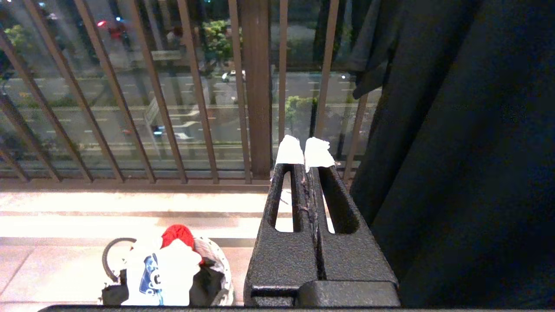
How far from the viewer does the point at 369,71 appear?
81.0cm

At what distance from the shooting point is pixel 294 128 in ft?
3.273
